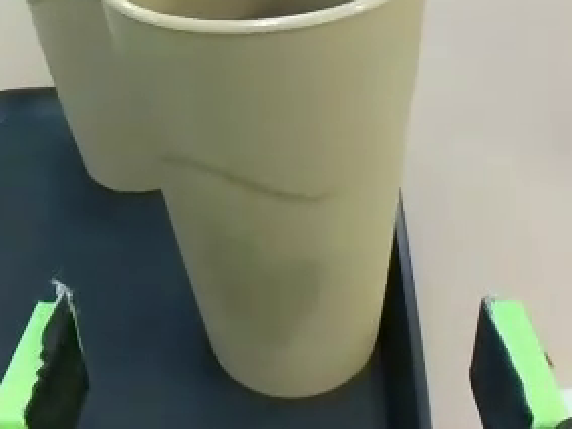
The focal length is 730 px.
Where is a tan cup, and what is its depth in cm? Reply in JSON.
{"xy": [295, 99], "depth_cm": 16.3}
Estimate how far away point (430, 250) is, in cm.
30.7
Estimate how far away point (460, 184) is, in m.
0.339
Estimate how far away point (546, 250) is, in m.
0.300
